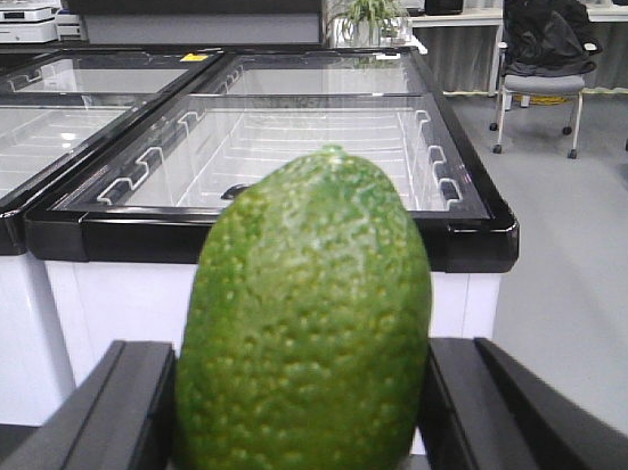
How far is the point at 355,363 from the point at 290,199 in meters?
0.035

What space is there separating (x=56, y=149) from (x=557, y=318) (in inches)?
69.60

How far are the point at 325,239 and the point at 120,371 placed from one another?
47 millimetres

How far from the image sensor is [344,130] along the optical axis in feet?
4.734

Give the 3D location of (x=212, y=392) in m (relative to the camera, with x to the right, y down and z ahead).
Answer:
(-0.019, 0.029, 0.103)

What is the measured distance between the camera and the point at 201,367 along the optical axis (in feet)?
0.347

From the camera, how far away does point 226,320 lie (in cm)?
10.5

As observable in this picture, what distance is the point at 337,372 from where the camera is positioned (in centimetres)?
9.9

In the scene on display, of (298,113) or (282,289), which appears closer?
(282,289)

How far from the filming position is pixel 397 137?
1384mm

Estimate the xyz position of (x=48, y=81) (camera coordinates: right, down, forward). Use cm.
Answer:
(-105.7, -61.4, 222.1)

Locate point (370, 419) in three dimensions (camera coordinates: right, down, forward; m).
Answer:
(0.010, 0.033, 0.102)

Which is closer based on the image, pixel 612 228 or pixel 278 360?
pixel 278 360

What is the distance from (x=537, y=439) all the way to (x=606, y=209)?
317.1cm

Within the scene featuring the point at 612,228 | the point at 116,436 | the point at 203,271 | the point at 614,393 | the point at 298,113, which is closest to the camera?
the point at 116,436

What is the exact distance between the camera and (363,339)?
101 millimetres

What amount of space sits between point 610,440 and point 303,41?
3138mm

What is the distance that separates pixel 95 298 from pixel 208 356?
989 millimetres

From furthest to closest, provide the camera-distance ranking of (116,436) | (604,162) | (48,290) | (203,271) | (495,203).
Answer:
(604,162), (48,290), (495,203), (203,271), (116,436)

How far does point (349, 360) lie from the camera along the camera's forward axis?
10.0 cm

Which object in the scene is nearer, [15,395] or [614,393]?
[15,395]

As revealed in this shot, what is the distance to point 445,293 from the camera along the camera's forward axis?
0.948m

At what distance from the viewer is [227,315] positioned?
0.105 metres
